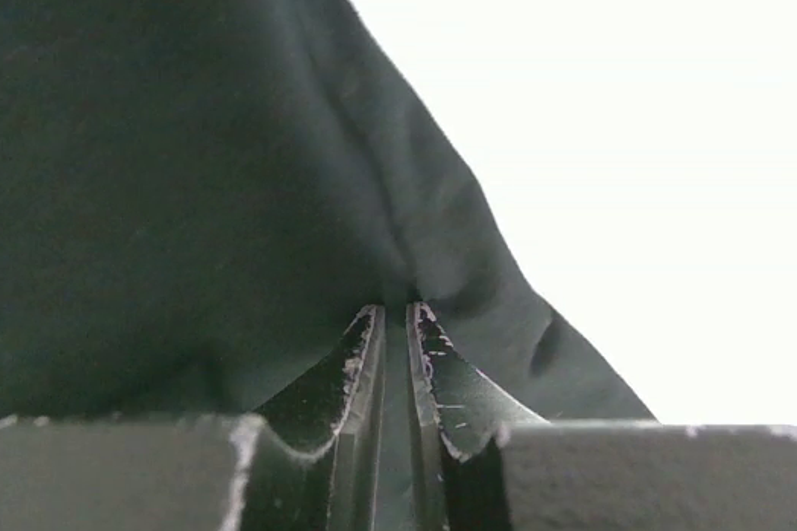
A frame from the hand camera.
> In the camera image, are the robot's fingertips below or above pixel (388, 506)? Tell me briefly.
The robot's fingertips appear above pixel (388, 506) in the camera image.
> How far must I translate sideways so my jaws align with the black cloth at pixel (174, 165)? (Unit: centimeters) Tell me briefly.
It's 4.3 centimetres left.
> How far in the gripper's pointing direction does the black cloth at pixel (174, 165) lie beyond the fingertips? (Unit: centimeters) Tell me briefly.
The black cloth at pixel (174, 165): 0.6 centimetres.
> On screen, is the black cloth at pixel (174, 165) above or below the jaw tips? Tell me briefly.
The black cloth at pixel (174, 165) appears above the jaw tips in the image.
